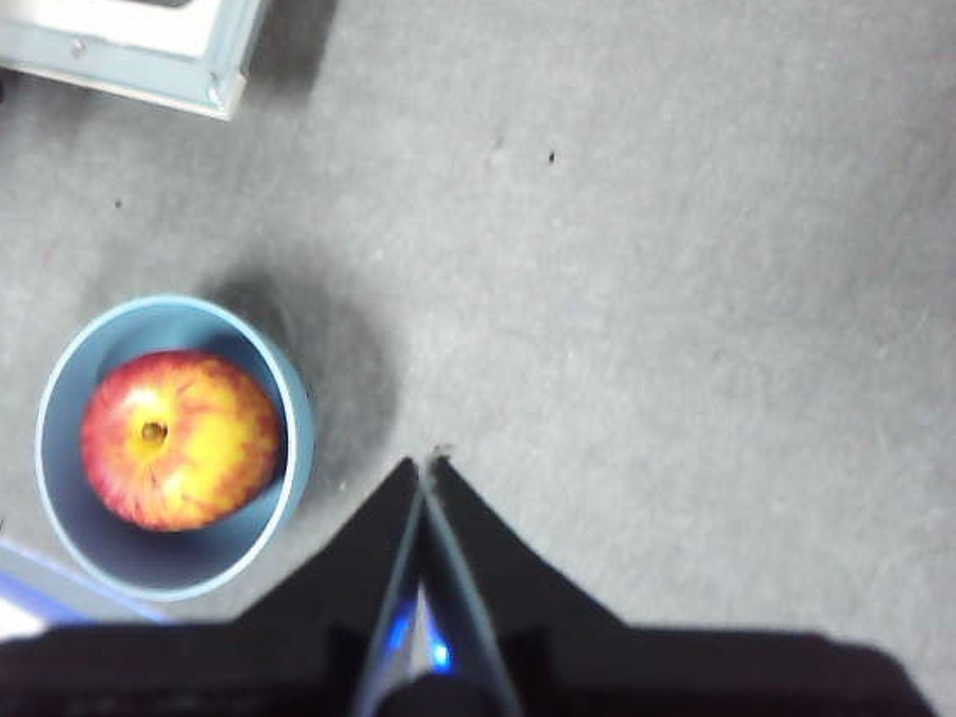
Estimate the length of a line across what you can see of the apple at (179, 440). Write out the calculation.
Actual span ≈ 7.1 cm
Edges: (179, 351), (179, 529)
Apparent span = 529 - 351 = 178 px
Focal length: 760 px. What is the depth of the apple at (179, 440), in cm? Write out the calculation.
Distance from the camera = focal length × actual span / apparent span = 760 × 7.1 / 178 = 30.3 cm
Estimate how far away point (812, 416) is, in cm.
29.0
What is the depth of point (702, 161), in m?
0.309
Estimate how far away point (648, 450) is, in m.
0.307
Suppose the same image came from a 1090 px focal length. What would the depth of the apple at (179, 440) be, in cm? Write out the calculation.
Distance from the camera = focal length × actual span / apparent span = 1090 × 7.1 / 178 = 43.5 cm
